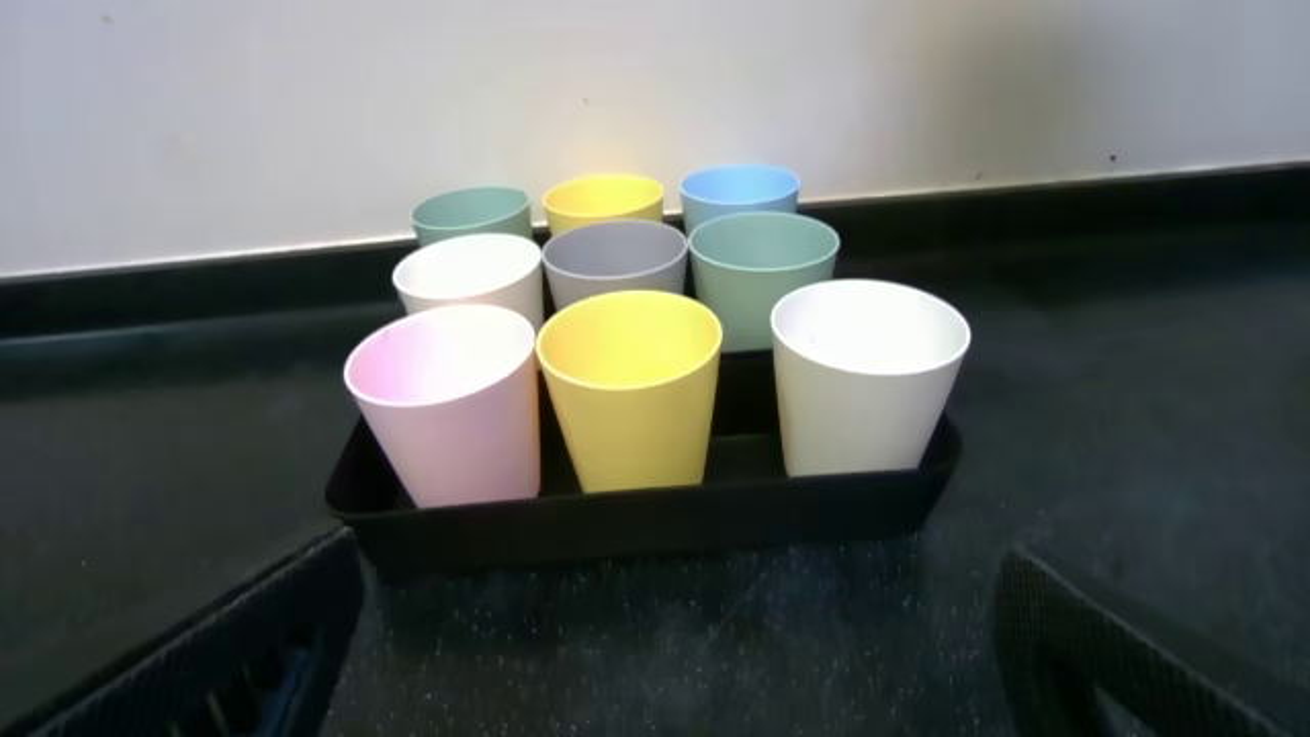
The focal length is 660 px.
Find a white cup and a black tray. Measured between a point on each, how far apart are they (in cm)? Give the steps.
White cup: pixel (870, 379), depth ≈ 26.5 cm
Black tray: pixel (637, 521), depth ≈ 28.8 cm
Gap in the image plane ≈ 11.2 cm
Depth gap = 28.8 - 26.5 = 2.3 cm
Straight-line distance = √(gap in the image plane² + depth gap²) = √(11.2² + 2.3²) = 11.4 cm
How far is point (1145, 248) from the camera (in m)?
0.567
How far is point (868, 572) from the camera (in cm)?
28.5
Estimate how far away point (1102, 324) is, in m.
0.463
